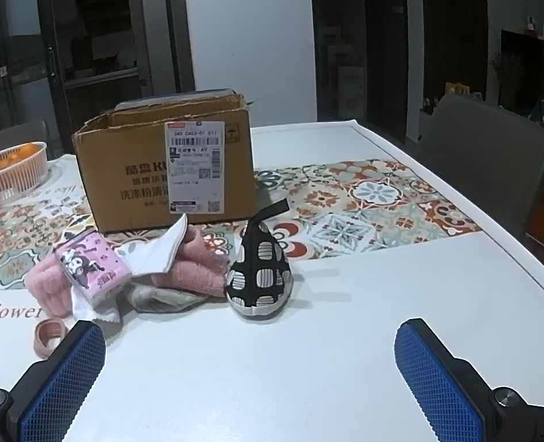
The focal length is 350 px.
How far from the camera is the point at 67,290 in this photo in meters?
0.312

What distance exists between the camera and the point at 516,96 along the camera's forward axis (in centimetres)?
228.0

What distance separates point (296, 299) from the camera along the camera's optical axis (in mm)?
341

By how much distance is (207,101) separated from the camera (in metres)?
0.525

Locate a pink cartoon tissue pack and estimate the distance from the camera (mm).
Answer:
(92, 268), 301 mm

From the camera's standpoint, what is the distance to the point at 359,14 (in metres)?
3.235

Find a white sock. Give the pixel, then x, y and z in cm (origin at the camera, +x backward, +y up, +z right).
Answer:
[161,251], at (-34.0, -3.1, -11.0)

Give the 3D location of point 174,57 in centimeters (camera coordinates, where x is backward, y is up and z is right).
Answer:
(-150.8, 77.8, -45.2)

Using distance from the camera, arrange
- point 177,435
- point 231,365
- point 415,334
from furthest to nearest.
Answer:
point 231,365, point 177,435, point 415,334

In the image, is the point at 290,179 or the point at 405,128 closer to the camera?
the point at 290,179

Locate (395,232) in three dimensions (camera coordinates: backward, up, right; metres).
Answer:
(-0.435, -0.015, 0.159)

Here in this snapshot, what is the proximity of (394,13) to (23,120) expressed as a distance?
299.4 cm

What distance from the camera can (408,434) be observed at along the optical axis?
0.206 m

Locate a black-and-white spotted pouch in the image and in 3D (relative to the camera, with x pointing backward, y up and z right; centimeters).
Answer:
(260, 277), at (-30.8, -4.9, -1.0)

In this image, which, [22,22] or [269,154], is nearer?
[269,154]

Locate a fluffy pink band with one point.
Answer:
(49, 285)

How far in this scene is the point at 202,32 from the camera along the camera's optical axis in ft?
4.680

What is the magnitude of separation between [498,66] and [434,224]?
2722 mm

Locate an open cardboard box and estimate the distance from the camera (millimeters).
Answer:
[167, 173], 430 millimeters

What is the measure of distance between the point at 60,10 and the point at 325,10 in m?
2.854

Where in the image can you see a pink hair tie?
(50,335)

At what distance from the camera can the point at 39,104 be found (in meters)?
1.545

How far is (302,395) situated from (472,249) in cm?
28.6
